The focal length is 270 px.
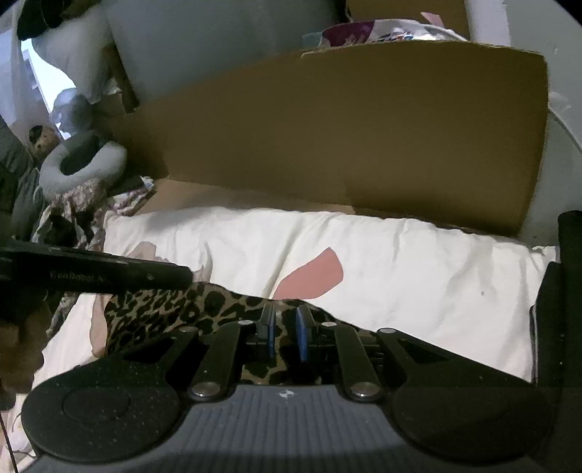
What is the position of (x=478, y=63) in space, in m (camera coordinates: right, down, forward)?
(0.156, -0.148, 0.141)

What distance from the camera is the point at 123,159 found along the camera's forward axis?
568 millimetres

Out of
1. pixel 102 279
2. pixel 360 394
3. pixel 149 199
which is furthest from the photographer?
pixel 149 199

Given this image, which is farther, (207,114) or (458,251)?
(207,114)

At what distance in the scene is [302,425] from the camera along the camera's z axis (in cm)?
4.5

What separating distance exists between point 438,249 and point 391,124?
0.447 ft

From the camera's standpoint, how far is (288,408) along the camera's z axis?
5.0 centimetres

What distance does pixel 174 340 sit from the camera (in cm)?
7.7

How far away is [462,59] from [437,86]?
0.04 metres

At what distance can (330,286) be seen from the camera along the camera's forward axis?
0.26 m

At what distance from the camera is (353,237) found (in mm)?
297

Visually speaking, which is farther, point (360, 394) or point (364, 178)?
point (364, 178)

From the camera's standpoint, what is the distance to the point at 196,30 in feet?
1.21

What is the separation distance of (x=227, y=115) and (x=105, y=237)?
337 millimetres

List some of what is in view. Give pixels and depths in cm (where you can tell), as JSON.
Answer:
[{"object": "leopard-print cloth", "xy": [163, 313]}, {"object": "grey neck pillow", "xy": [83, 164], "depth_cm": 55.4}, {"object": "tall cardboard sheet", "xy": [327, 127], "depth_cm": 30.0}]

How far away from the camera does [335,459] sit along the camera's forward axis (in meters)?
0.04

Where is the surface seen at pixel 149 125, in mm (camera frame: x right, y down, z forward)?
(-320, -278, 532)

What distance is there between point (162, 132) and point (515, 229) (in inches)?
25.80
